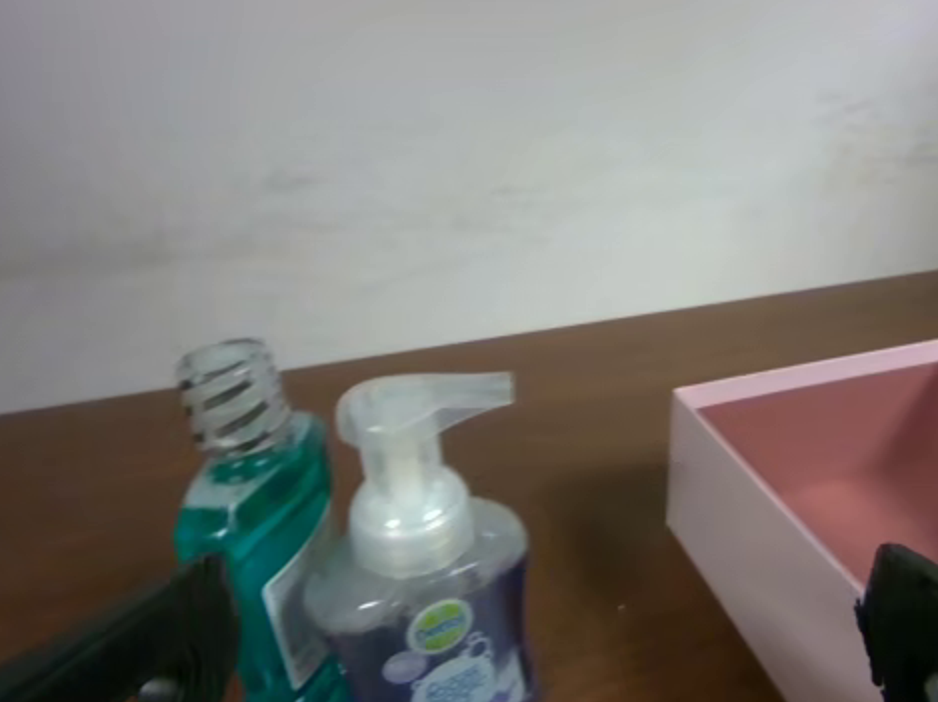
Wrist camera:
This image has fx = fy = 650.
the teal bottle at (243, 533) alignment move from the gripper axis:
Left: 10.5 cm, then down: 7.9 cm.
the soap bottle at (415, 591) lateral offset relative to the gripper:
Left: 4.7 cm.
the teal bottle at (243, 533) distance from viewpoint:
21.9 cm.
